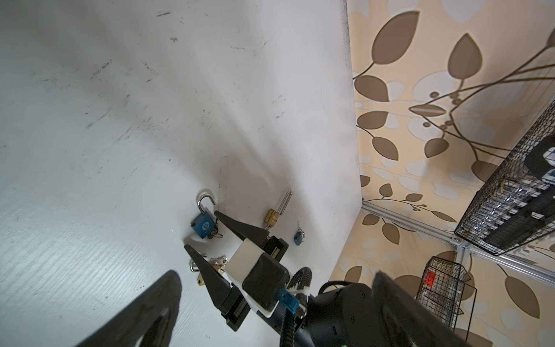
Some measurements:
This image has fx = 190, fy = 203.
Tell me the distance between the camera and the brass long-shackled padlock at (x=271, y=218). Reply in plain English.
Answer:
That's 364mm.
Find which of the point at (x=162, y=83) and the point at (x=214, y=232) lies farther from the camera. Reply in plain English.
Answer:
The point at (x=214, y=232) is the more distant one.
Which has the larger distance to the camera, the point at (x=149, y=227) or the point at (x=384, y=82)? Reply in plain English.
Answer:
The point at (x=384, y=82) sits farther back.
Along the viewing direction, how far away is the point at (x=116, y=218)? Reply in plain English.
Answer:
182mm or so.
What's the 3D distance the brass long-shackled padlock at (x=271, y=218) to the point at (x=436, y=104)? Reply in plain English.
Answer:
It's about 475mm.
